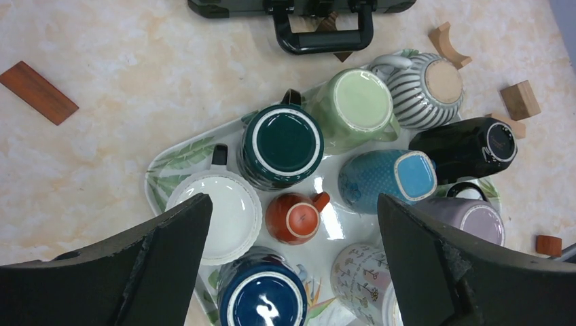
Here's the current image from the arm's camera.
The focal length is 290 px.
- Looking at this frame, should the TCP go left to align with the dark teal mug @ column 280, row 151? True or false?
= true
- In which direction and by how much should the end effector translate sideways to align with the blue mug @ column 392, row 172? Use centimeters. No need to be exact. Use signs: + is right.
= 10
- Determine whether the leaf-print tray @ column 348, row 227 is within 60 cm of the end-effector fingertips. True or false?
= true
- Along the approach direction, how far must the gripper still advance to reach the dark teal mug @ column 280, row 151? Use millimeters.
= 115
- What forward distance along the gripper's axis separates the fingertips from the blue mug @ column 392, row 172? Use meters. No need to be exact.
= 0.10
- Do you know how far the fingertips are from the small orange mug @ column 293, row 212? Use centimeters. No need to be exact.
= 17
